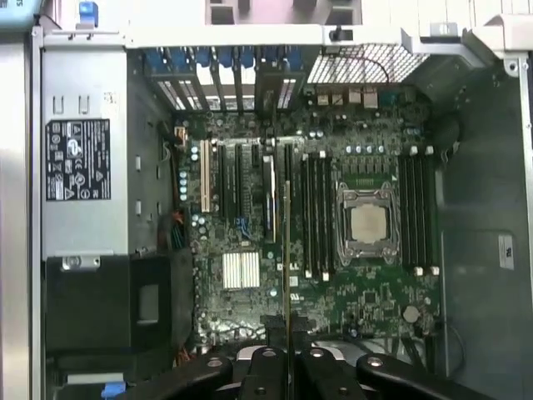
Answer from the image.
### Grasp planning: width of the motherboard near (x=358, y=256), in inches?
Approximately 12.2 in

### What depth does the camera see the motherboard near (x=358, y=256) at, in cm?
Approximately 40.4 cm

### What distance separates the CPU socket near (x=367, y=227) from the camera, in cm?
Approximately 40.4 cm

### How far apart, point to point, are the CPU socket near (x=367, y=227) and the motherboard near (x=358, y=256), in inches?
Approximately 1.5 in

